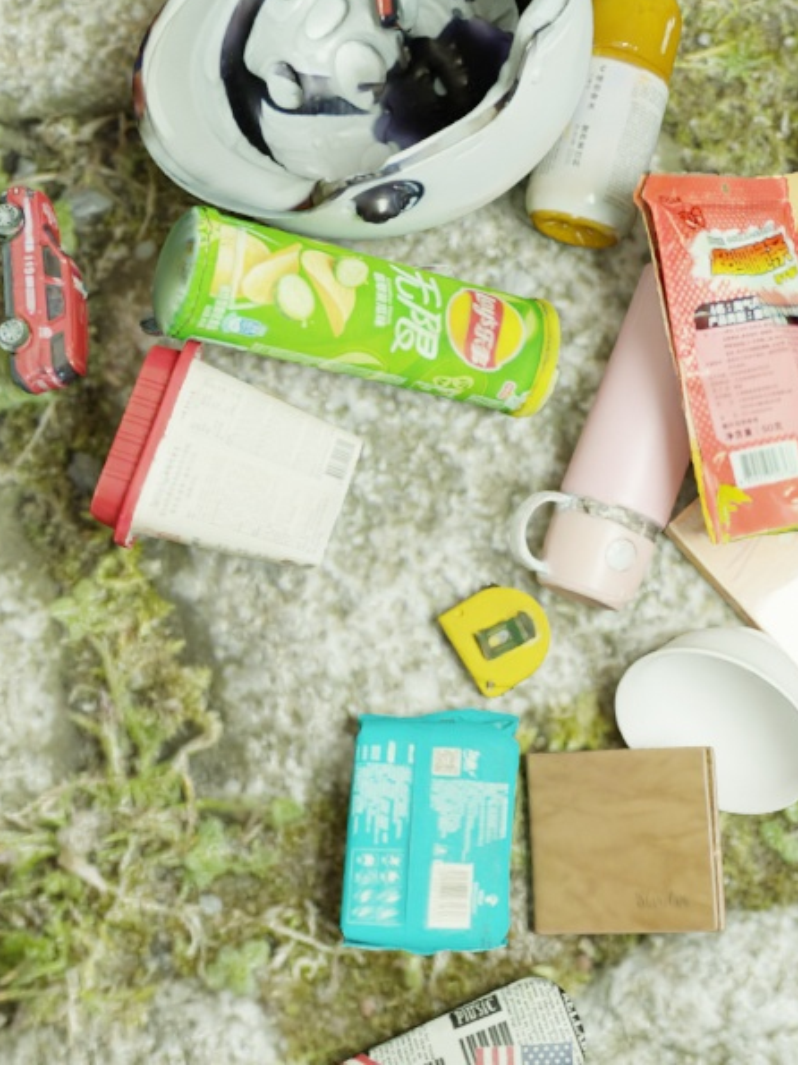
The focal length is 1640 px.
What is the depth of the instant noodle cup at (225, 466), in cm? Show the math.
Edge pixels: (118, 428), (340, 512)
Real size across the view ≈ 13.2 cm
Size in the image = √((340 − 118)² + (512 − 428)²) = 237 px
Depth = focal length × real size / size in the image = 1640 × 13.2 / 237 = 91.3 cm
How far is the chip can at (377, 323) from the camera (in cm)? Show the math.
Edge pixels: (156, 264), (559, 357)
Real size across the view ≈ 22.7 cm
Size in the image = √((559 − 156)² + (357 − 264)²) = 414 px
Depth = focal length × real size / size in the image = 1640 × 22.7 / 414 = 89.9 cm
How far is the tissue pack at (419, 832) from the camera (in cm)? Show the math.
Edge pixels: (432, 712), (432, 953)
Real size across the view ≈ 13.3 cm
Size in the image = 953 − 712 = 241 px
Depth = focal length × real size / size in the image = 1640 × 13.3 / 241 = 90.5 cm
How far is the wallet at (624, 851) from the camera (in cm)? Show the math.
Edge pixels: (529, 837), (719, 837)
Real size across the view ≈ 10.5 cm
Size in the image = 719 − 529 = 190 px
Depth = focal length × real size / size in the image = 1640 × 10.5 / 190 = 90.6 cm
